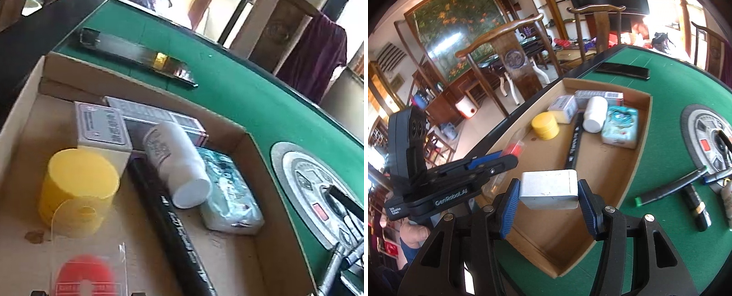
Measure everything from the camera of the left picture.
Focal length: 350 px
Where along the depth axis is the cardboard box at [283, 224], counting from the camera?
1: 10 in 2: 5 in
1
Distance from camera: which is greater, the yellow jar at [79, 190] or the surface at [80, 81]?
1: the surface at [80, 81] 2: the yellow jar at [79, 190]
1
Which one is closer up, the black marker at [180, 253] or the white bottle at [176, 163]?
1: the white bottle 2: the black marker
2
What is the direct line distance between the cardboard box at [283, 224] and the surface at [143, 144]?
1: 3 in 2: 2 in 3: 5 in
3
How big is the depth gap between the surface at [270, 155] and the surface at [143, 144]?
1: 11 in 2: 6 in 3: 18 in 4: 4 in
2
